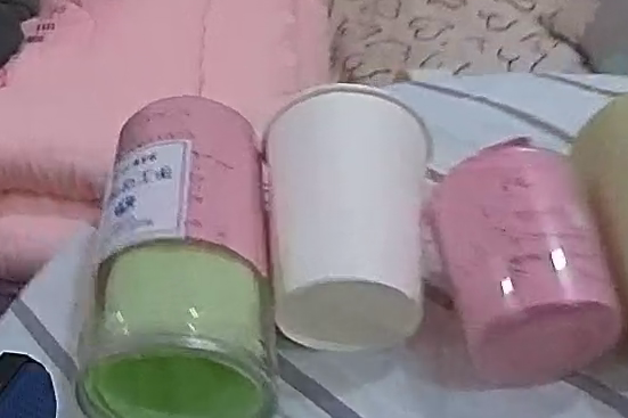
If the picture were rotated 90 degrees to the right, would the white paper cup at (345,216) sit above or below the pink cup at (522,262)?
Answer: Above.
With x increasing rightward in the image, would sorting the list [the white paper cup at (345,216), the pink cup at (522,262)] by descending x leave it unchanged?
Answer: No.
